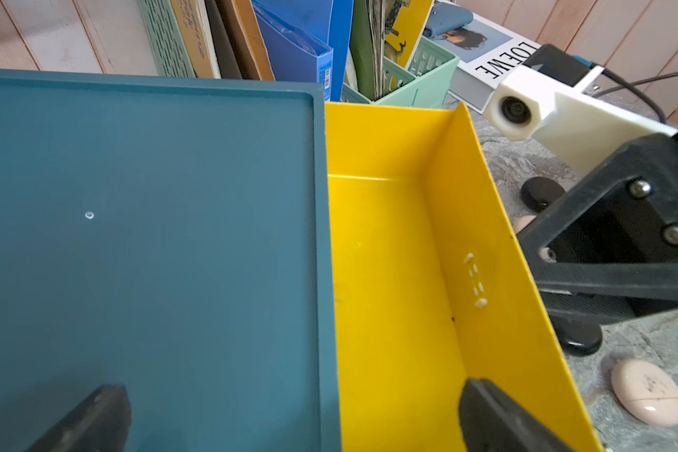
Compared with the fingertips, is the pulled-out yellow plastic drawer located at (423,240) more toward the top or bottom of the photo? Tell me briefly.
The pulled-out yellow plastic drawer located at (423,240) is closer to the top edge than the fingertips.
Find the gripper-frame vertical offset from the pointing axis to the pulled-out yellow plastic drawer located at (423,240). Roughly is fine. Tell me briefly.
It's 0.03 m down in the gripper's frame.
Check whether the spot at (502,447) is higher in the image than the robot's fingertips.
No.
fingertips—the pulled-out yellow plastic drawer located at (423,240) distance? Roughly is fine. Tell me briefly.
Distance is 0.15 m.
